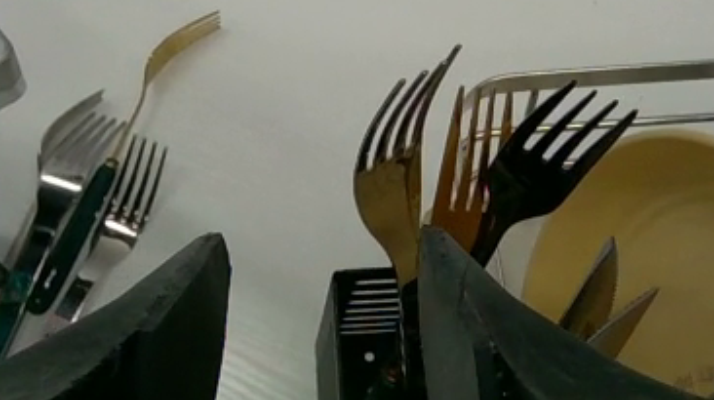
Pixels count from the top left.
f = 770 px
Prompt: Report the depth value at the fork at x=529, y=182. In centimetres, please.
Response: 22.4

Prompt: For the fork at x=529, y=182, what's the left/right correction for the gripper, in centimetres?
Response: right by 5.8

